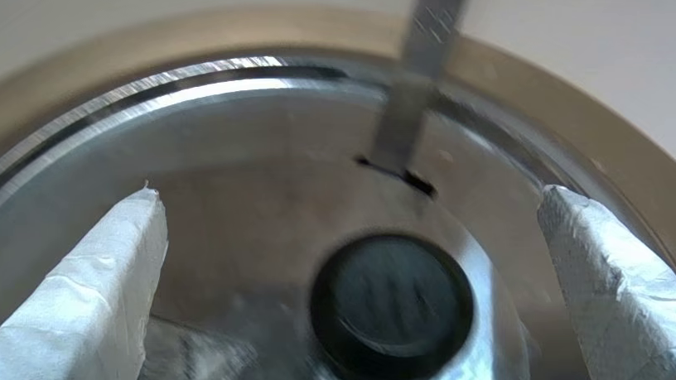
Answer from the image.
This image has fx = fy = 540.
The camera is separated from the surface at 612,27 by 24.7 centimeters.
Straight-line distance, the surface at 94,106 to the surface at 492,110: 14.3 centimeters.
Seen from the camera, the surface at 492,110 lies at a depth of 20.1 centimeters.
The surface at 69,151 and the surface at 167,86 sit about 4.3 centimeters from each other.
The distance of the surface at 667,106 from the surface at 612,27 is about 4.5 centimeters.
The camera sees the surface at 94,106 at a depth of 19.3 centimeters.
